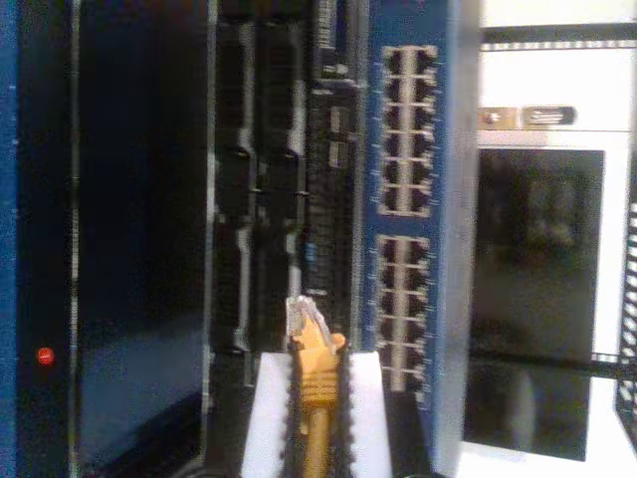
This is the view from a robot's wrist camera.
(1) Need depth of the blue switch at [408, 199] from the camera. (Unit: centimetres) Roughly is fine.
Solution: 32
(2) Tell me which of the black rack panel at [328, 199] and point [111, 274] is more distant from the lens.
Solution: point [111, 274]
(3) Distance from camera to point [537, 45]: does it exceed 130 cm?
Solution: no
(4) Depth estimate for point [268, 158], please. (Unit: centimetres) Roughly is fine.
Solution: 33
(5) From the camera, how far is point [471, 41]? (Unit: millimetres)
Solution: 415
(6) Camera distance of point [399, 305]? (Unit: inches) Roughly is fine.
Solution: 13
